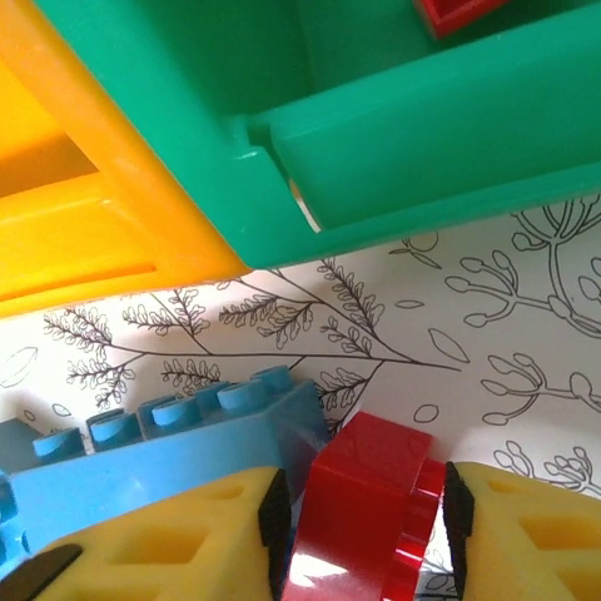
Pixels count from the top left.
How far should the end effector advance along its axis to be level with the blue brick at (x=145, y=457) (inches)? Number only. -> 0.4
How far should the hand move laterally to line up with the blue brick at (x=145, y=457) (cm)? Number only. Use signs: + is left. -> 4.6
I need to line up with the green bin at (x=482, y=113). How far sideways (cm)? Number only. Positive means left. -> -1.5
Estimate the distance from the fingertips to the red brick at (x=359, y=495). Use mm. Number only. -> 5
